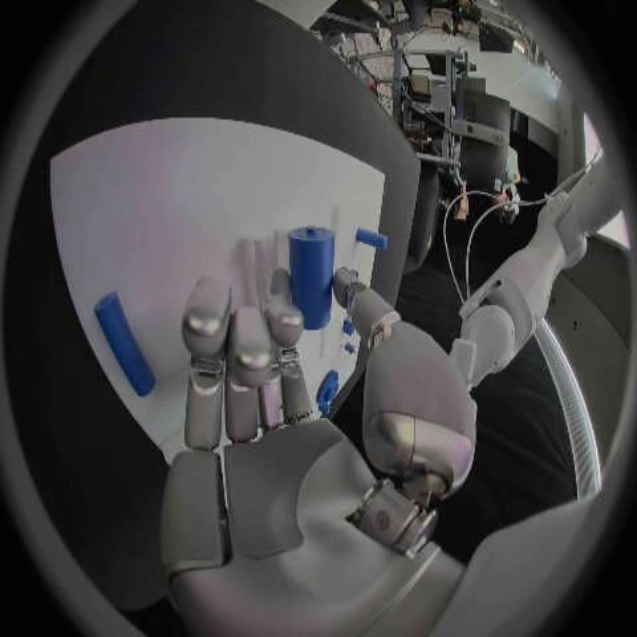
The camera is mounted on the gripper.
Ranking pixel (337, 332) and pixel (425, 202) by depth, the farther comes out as pixel (425, 202).
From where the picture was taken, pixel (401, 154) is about 308 millimeters away.
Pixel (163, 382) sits 98 millimeters from the camera.
